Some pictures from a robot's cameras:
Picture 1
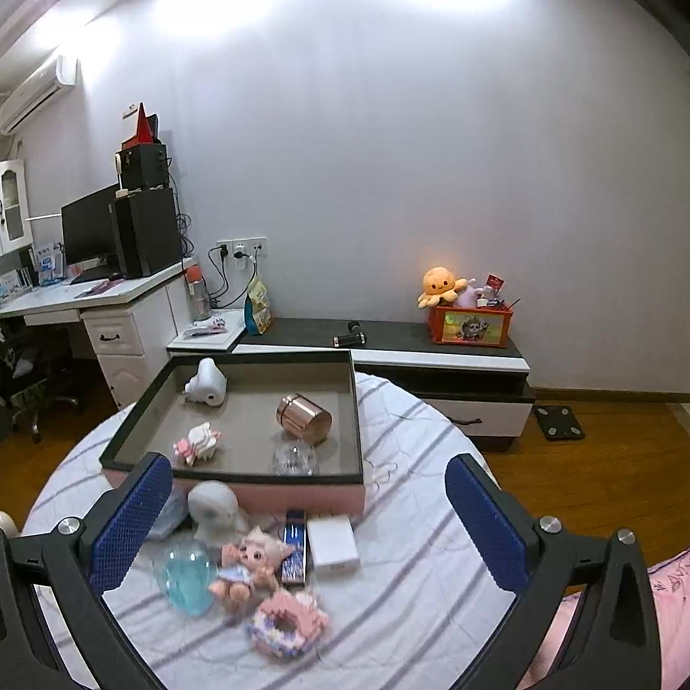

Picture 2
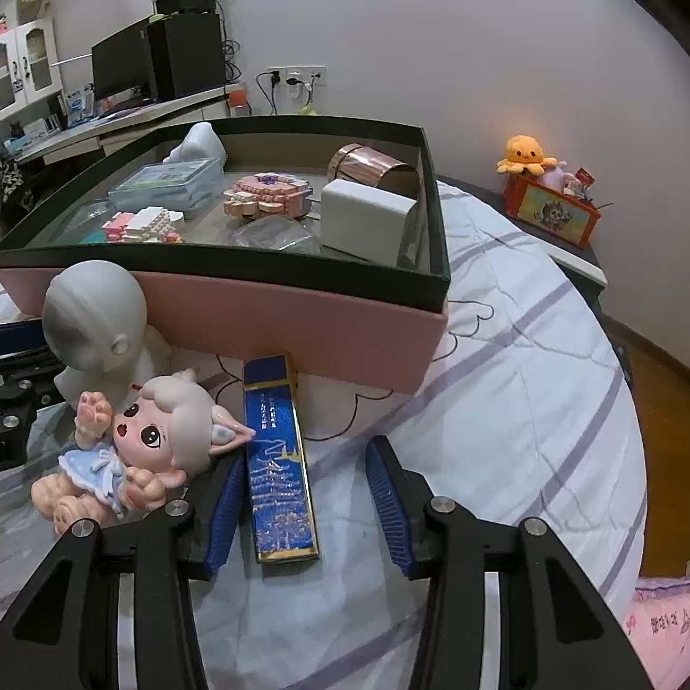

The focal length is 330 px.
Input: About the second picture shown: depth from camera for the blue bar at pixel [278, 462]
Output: 4.1 inches
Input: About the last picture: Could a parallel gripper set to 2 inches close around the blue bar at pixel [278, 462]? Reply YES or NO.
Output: YES
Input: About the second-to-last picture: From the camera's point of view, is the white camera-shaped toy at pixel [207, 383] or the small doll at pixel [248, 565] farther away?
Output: the white camera-shaped toy
